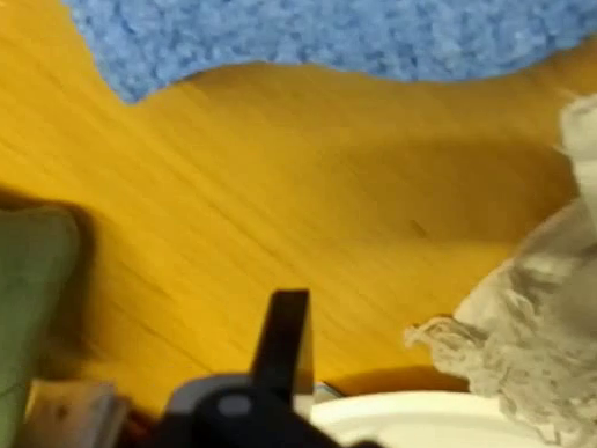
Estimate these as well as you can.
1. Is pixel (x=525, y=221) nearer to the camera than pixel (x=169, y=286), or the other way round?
Pixel (x=525, y=221).
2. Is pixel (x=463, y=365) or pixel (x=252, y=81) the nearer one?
Pixel (x=252, y=81).
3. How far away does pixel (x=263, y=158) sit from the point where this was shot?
About 23.0 cm.
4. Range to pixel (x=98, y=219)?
About 26.3 cm.
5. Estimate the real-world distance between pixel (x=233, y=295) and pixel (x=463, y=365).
About 7.6 cm.
